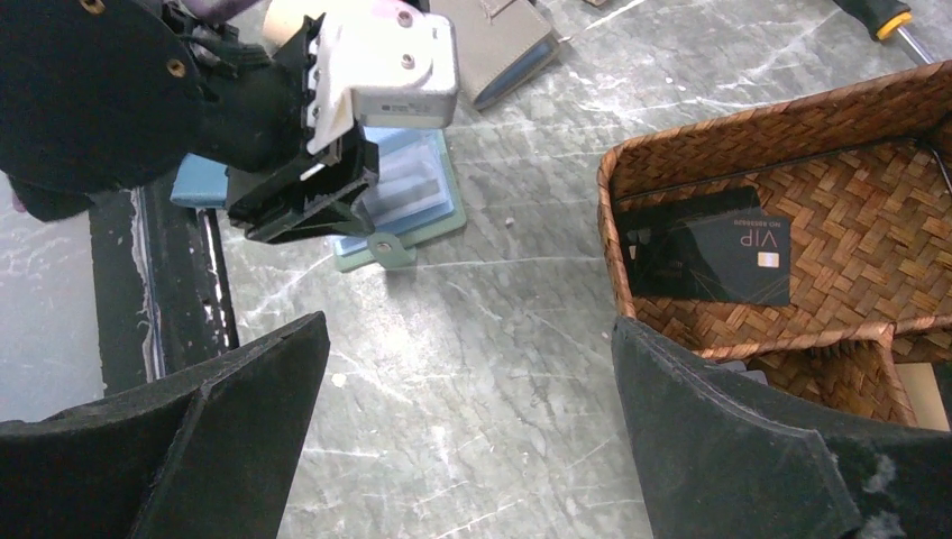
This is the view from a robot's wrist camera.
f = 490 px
which direction does the woven basket near x=838, y=151 need to be dragged to reach the leather wallet near x=506, y=42, right or left?

left

vertically in the picture, does the woven basket near x=838, y=151 go down or up to reach the leather wallet near x=506, y=42?

up

